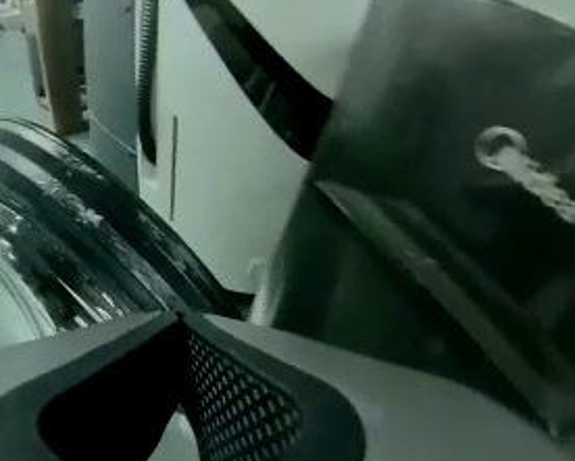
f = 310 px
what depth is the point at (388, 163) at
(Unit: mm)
162mm
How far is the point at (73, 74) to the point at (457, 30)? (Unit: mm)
1443mm
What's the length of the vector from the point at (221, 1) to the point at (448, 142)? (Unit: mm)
341mm
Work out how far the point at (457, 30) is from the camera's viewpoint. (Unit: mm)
114mm
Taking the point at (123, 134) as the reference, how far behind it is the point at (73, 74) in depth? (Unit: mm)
433mm
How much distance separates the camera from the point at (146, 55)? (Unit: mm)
418mm
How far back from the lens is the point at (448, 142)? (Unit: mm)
149mm
